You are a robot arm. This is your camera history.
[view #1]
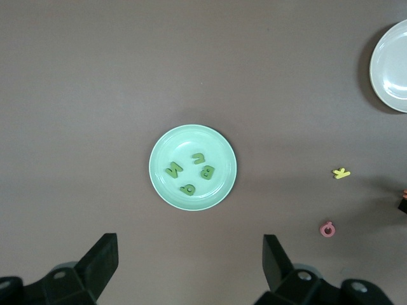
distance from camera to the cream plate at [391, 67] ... 0.532 meters
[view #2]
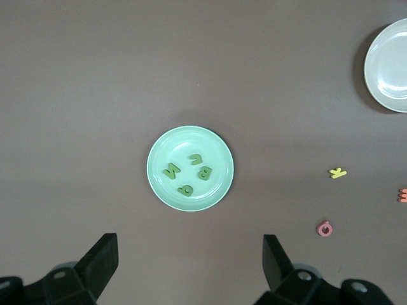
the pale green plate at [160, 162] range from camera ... 0.582 meters
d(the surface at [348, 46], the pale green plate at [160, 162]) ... 0.503 meters
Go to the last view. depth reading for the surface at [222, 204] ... 0.599 meters
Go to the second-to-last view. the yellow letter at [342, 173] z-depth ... 0.571 meters
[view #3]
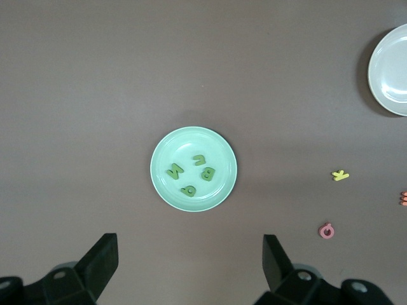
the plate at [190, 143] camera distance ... 0.579 meters
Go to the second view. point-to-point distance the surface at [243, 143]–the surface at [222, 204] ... 0.154 meters
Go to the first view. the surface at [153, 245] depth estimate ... 0.614 meters
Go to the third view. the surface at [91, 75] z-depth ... 0.574 meters
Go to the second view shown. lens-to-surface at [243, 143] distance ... 0.579 meters
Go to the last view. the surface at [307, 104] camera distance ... 0.567 meters
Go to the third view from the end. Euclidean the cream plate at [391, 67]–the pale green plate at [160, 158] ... 0.550 meters
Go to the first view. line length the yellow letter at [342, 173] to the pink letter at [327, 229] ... 0.141 meters
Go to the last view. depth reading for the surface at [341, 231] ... 0.600 meters
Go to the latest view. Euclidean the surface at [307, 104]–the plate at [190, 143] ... 0.283 meters
